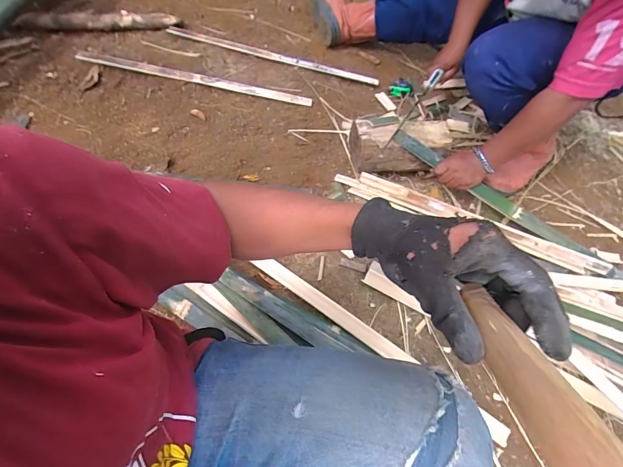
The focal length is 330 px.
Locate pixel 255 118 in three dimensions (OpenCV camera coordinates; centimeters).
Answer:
(-17.0, -35.0, 100.3)

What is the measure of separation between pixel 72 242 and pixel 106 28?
4.682 ft

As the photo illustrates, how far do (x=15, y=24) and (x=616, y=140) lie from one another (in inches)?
80.59

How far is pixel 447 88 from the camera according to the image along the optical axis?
114.7cm

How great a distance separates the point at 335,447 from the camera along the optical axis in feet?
0.916

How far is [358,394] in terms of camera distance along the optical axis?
29.3cm

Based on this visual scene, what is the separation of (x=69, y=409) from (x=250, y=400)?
7.58 inches

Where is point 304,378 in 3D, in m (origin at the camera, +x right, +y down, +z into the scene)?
(-0.007, 0.142, 0.323)

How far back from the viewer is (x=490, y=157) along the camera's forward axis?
2.638 feet

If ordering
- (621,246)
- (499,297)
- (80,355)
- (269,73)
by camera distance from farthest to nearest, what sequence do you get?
1. (269,73)
2. (621,246)
3. (499,297)
4. (80,355)

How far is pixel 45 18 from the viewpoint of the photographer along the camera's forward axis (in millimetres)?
1112

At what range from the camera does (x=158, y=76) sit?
103.6 centimetres

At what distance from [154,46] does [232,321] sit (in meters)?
1.027

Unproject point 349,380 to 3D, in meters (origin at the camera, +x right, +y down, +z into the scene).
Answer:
(0.035, 0.137, 0.307)

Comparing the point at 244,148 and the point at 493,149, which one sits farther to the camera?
the point at 244,148

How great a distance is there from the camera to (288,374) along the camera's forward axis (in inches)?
13.13

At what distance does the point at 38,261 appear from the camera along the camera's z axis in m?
0.156

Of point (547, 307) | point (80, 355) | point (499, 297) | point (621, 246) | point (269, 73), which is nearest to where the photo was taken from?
point (80, 355)

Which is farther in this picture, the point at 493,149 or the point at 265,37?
the point at 265,37

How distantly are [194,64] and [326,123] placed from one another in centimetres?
50.7

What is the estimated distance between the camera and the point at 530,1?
746 millimetres

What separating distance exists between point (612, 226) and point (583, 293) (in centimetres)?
28.7

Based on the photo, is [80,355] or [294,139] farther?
[294,139]
